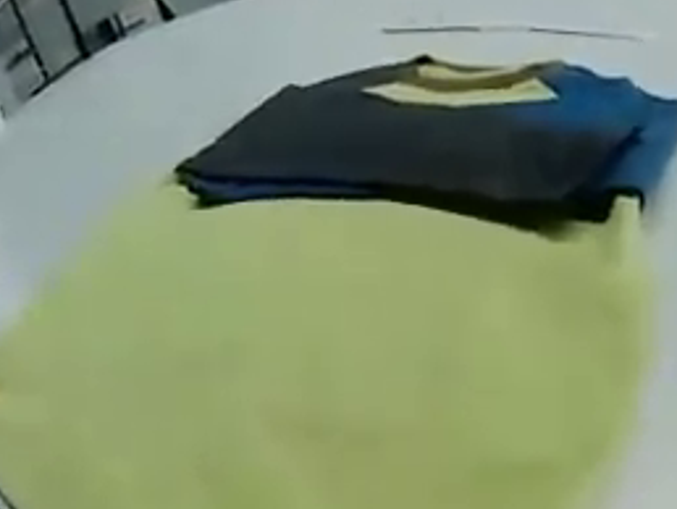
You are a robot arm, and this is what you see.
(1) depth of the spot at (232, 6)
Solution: Looks like 134.6cm.
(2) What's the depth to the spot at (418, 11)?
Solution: Somewhere near 67.9cm.
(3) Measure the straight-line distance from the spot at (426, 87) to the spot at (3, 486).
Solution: They're about 38.3cm apart.
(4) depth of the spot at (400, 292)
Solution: Around 23.4cm.
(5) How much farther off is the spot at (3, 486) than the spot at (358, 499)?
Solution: 6.9cm behind.
